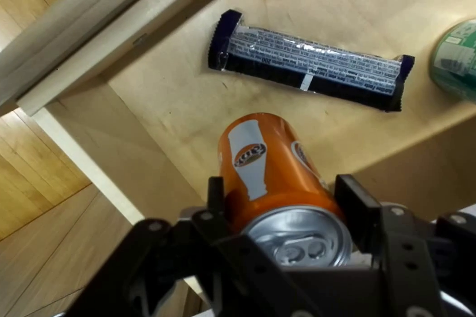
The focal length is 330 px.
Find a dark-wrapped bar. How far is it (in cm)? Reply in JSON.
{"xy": [310, 67], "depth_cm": 25.0}
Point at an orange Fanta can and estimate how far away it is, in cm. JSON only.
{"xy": [274, 155], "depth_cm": 16.5}
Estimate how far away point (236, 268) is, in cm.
8.9
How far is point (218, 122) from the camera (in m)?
0.296
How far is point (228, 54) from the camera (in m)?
0.250
